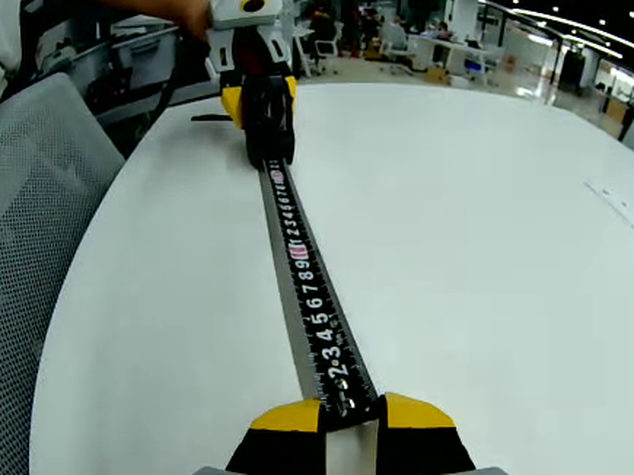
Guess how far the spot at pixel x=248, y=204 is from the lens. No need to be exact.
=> about 0.25 m
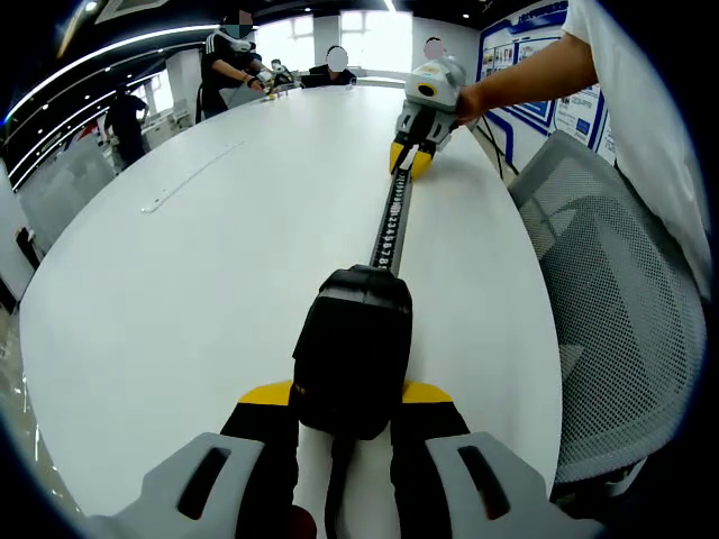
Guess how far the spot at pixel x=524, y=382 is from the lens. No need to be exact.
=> about 0.14 m
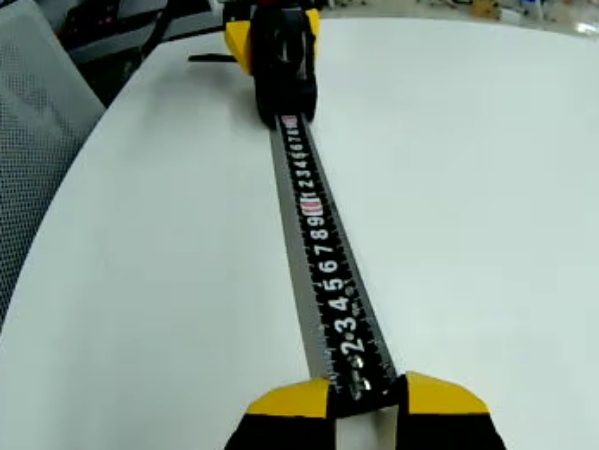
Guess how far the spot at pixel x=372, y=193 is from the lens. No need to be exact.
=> about 0.22 m
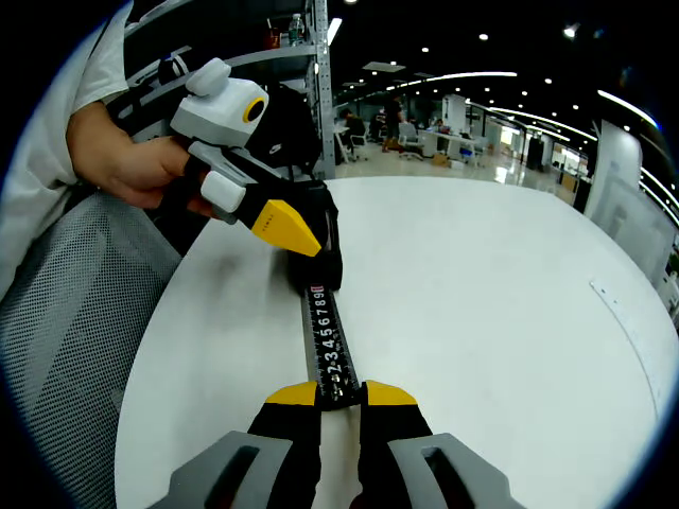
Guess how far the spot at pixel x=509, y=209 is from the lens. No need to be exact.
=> about 0.37 m
